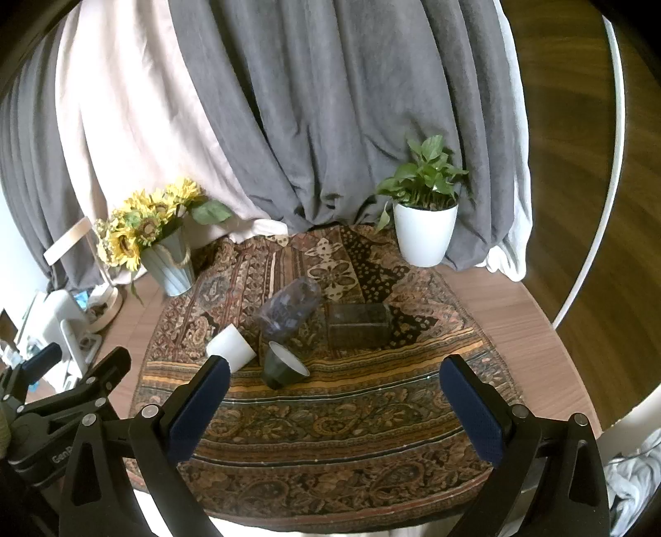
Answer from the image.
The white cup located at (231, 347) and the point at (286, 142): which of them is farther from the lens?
The point at (286, 142), it's more distant.
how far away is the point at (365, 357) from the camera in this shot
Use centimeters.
I'd estimate 38.7 cm.
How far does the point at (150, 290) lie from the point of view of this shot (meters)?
That's 0.601 m.
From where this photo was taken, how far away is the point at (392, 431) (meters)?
The depth is 0.288 m.
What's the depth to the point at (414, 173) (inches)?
That's 16.0 in.
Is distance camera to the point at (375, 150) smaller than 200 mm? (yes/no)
No.
